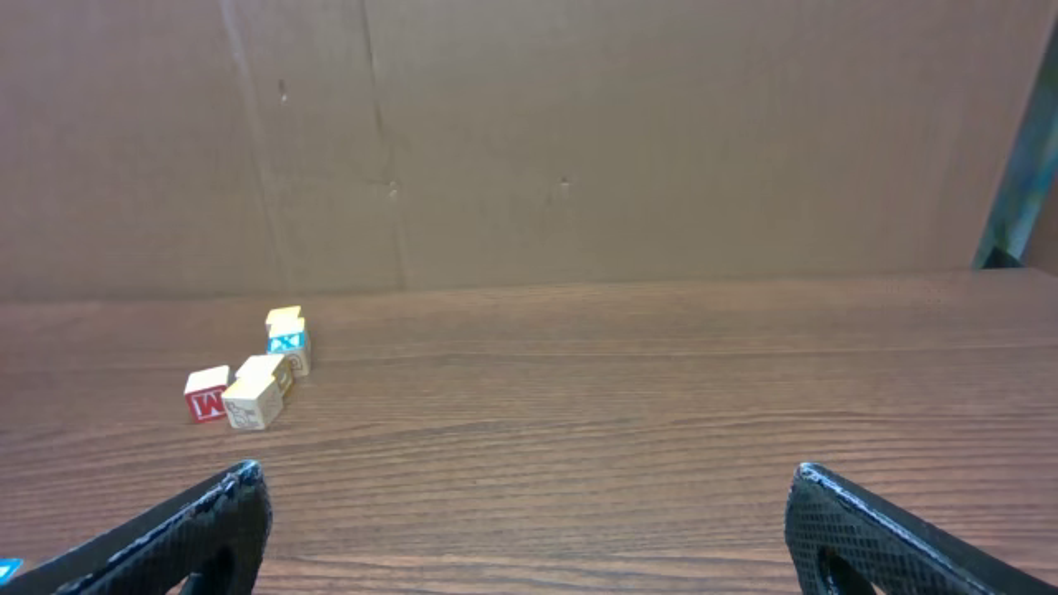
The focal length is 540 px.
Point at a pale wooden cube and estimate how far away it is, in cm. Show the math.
Location: (252, 395)
Endpoints: (252, 376), (252, 428)
Apparent size = 428 - 376 = 52 px
Actual size ≈ 4.1 cm
Distance = focal length · actual size / apparent size = 540 · 4.1 / 52 = 42.6 cm
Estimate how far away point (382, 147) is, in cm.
58.0
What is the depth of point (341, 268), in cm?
64.2
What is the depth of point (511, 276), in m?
0.636
